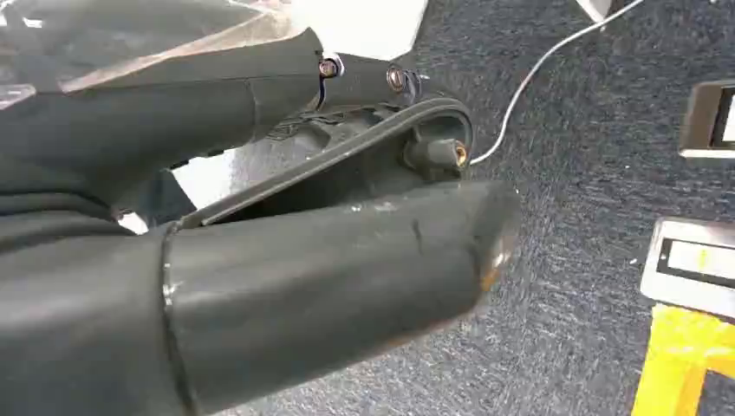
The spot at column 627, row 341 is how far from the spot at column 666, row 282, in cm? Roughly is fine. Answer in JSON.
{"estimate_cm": 9}
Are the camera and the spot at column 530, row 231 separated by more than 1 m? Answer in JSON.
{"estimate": false}
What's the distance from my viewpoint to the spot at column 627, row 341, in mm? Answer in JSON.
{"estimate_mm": 499}
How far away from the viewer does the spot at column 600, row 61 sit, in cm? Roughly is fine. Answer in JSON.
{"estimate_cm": 65}
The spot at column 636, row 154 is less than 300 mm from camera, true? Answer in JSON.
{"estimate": false}
